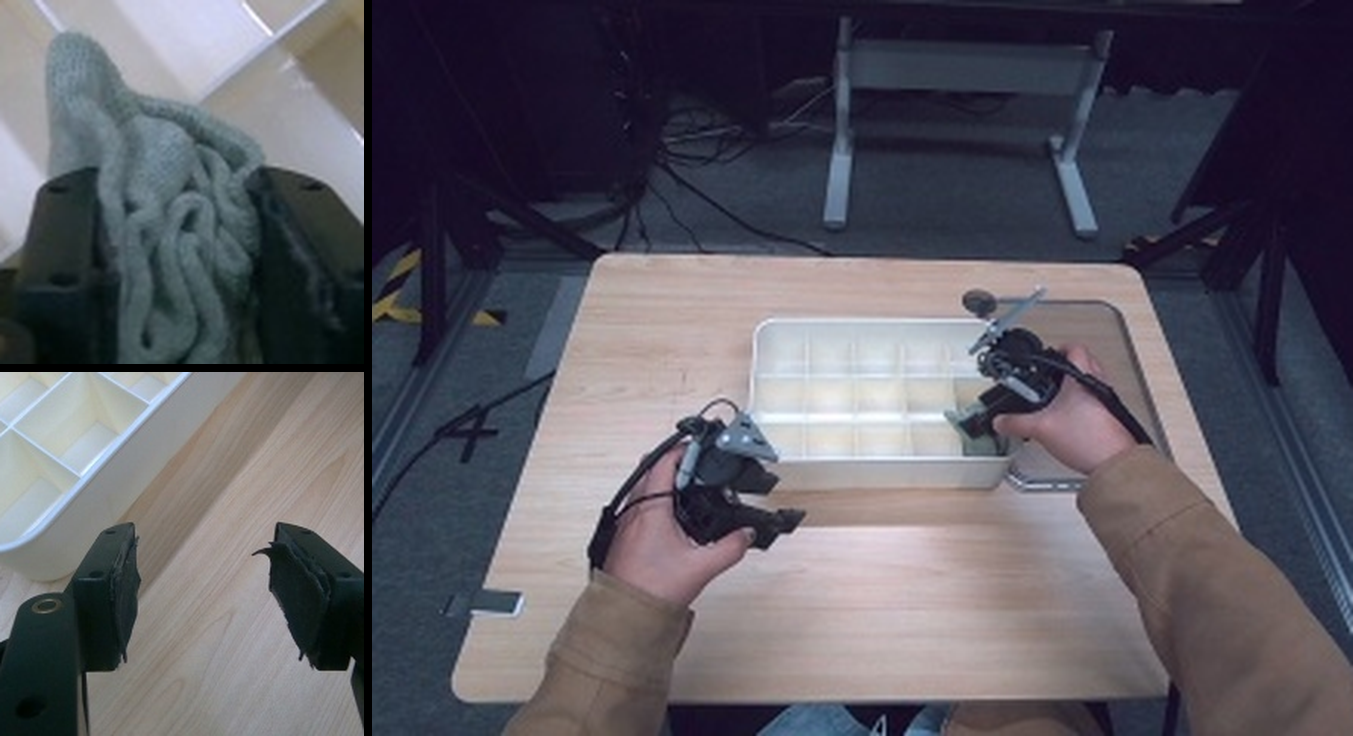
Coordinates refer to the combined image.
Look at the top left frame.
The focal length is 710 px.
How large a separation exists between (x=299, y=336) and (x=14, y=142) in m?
0.106

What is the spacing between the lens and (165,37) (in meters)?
0.173

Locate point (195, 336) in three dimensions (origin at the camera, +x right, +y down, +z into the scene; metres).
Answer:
(0.002, 0.021, 0.096)

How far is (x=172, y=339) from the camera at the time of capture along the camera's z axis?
9.5cm

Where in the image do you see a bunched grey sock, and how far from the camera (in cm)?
[168,260], 9.5 cm

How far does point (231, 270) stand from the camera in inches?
3.82

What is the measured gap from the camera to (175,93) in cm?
17.2

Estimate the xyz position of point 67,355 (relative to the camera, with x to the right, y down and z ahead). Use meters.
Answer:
(-0.012, 0.018, 0.072)

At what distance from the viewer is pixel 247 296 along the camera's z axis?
0.099 metres

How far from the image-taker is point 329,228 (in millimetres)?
85

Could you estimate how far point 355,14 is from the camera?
17.2 cm

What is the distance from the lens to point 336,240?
82 millimetres
